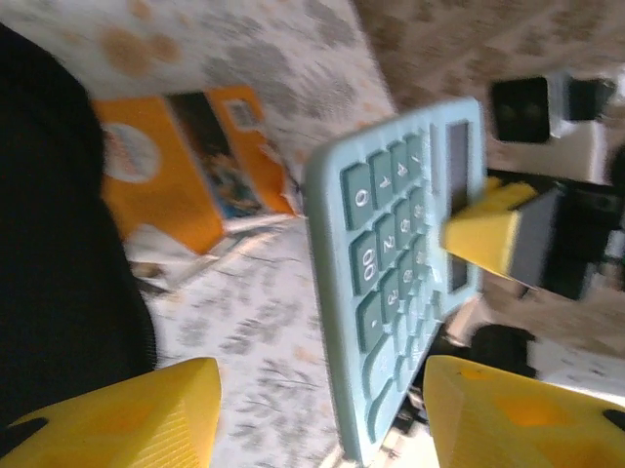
farther from viewpoint the point at (542,116) vs the point at (339,33): The point at (339,33)
closest between the point at (223,433) and the point at (297,450): The point at (223,433)
closer to camera (the point at (205,30) vs the point at (112,181)): The point at (112,181)
